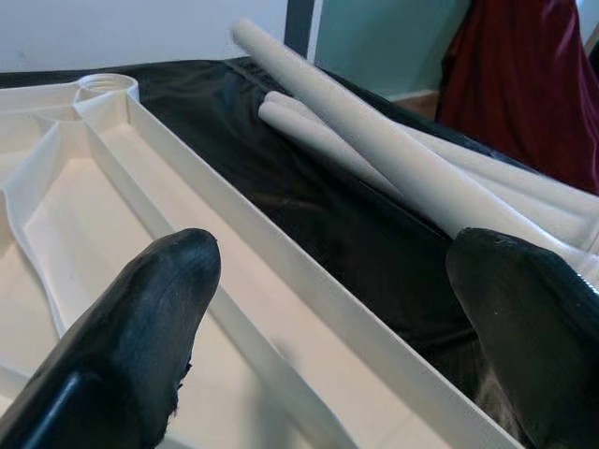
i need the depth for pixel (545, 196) 10.3 in
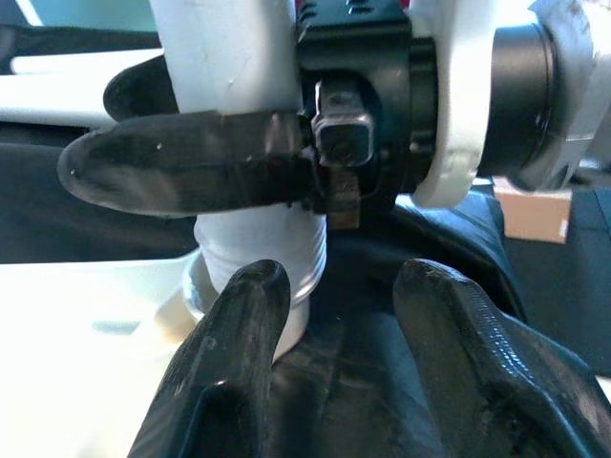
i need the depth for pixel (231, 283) 3.4 in
